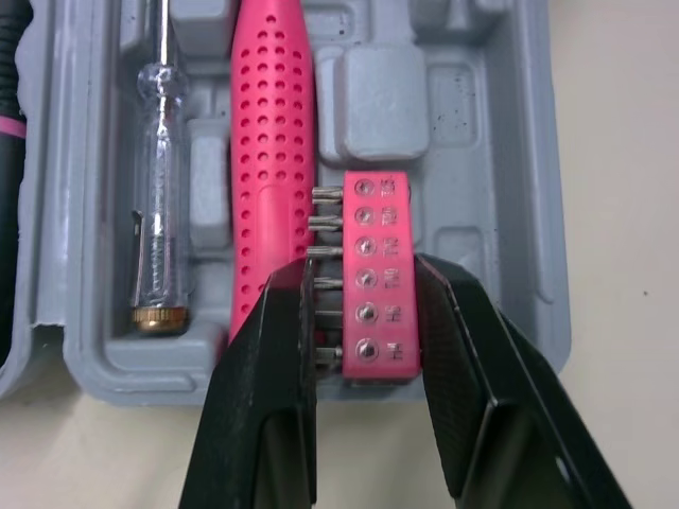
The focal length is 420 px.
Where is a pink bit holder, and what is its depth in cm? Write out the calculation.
Pixel: (377, 277)
Edges: (381, 172), (381, 380)
Size in pixels = 380 - 172 = 208 px
Actual size ~ 4.8 cm
Distance from the camera = focal length * actual size / size in pixels = 420 * 4.8 / 208 = 9.7 cm
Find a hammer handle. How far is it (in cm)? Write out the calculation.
Pixel: (270, 160)
Edges: (231, 169), (314, 169)
Size in pixels = 314 - 231 = 83 px
Actual size ~ 2.0 cm
Distance from the camera = focal length * actual size / size in pixels = 420 * 2.0 / 83 = 10.1 cm
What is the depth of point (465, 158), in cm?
11.1
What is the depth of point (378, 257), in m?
0.093
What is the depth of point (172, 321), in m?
0.099
